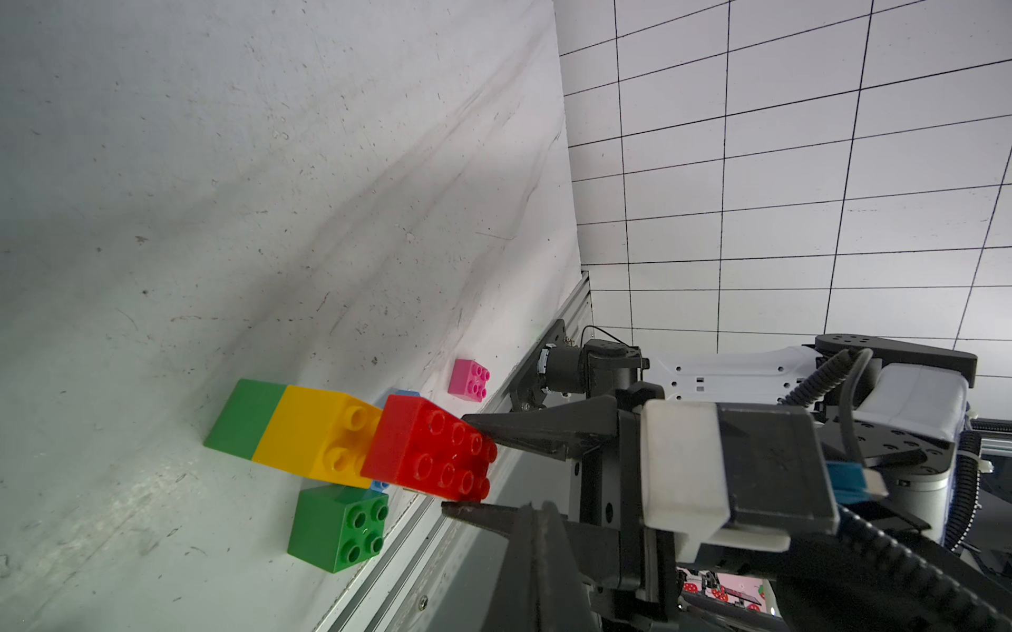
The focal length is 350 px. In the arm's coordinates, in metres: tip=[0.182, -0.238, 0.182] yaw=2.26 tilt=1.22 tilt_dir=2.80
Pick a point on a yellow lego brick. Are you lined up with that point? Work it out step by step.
Yellow lego brick: pixel (321, 428)
Where the gripper would land if it went straight down: (281, 464)
Error right in the image ~ 0.009 m
Error up in the image ~ 0.011 m
Image right, in the arm's axes = (cos(yaw), sin(yaw)) = (cos(2.26), sin(2.26)) = (-0.636, 0.772)
Image up, in the arm's axes = (-sin(yaw), cos(yaw)) = (-0.772, -0.636)
Move = error right * image right + error up * image up = 0.009 * (-0.636, 0.772) + 0.011 * (-0.772, -0.636) = (-0.014, 0.000) m
Goal = tip + move = (0.182, -0.238) + (-0.014, 0.000) = (0.168, -0.238) m
Length of the move = sqrt((-0.014)**2 + 0.000**2) = 0.014 m
Lined up (within 0.02 m)? 0.014 < 0.02, so yes
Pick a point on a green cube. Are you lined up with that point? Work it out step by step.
Green cube: pixel (335, 538)
Where the gripper would land if it went straight down: (281, 464)
Error right in the image ~ 0.046 m
Error up in the image ~ -0.055 m
Image right, in the arm's axes = (cos(yaw), sin(yaw)) = (cos(2.26), sin(2.26)) = (-0.636, 0.772)
Image up, in the arm's axes = (-sin(yaw), cos(yaw)) = (-0.772, -0.636)
Move = error right * image right + error up * image up = 0.046 * (-0.636, 0.772) + (-0.055) * (-0.772, -0.636) = (0.013, 0.070) m
Goal = tip + move = (0.182, -0.238) + (0.013, 0.070) = (0.195, -0.168) m
Length of the move = sqrt(0.013**2 + 0.070**2) = 0.071 m
Lined up (within 0.02 m)? 0.071 >= 0.02, so no
